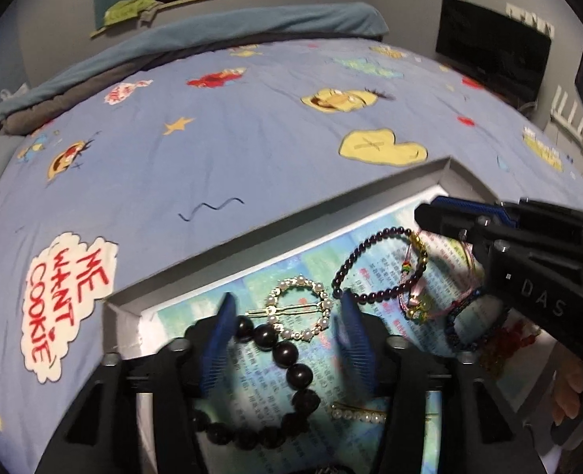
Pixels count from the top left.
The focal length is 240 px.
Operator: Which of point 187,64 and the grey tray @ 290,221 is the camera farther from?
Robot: Point 187,64
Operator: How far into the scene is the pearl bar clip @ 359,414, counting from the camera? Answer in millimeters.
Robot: 104 millimeters
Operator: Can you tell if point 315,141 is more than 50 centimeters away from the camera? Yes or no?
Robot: No
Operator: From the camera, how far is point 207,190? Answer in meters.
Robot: 0.207 meters
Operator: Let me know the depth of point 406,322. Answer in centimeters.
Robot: 13.4 centimeters
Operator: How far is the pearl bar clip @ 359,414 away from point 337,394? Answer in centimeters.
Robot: 1.8 centimeters
